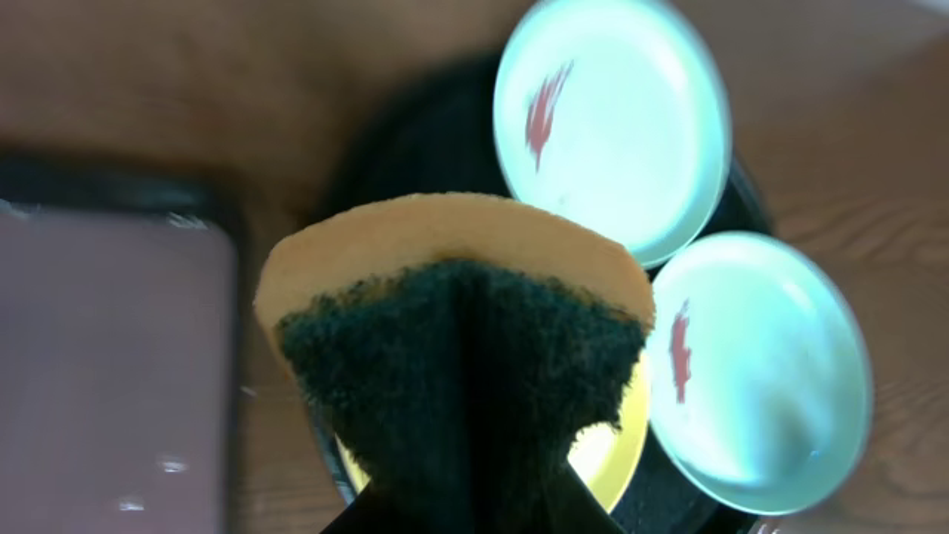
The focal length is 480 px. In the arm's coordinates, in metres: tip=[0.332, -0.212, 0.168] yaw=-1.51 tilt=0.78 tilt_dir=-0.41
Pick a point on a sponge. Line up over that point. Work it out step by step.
Sponge: at (460, 341)
Going straight down, the gripper lands at: (338, 400)
Gap right in the image: about -0.015 m (measured in the arm's xy plane; from this camera angle, the point appears right of the landing spot)
Gap up in the image: about 0.017 m
Image right, in the arm's axes = (cos(yaw), sin(yaw)) = (cos(-1.51), sin(-1.51)) = (0.061, -0.998)
Image up, in the arm's axes = (-sin(yaw), cos(yaw)) = (0.998, 0.061)
Move = gap right * image right + gap up * image up = -0.015 * (0.061, -0.998) + 0.017 * (0.998, 0.061) = (0.016, 0.016) m
New position = tip + move = (0.332, -0.212) + (0.016, 0.016) = (0.348, -0.196) m
Distance to move = sqrt(0.016^2 + 0.016^2) = 0.023 m
Lined up before moving (within 0.02 m)? 0.023 >= 0.02, so no
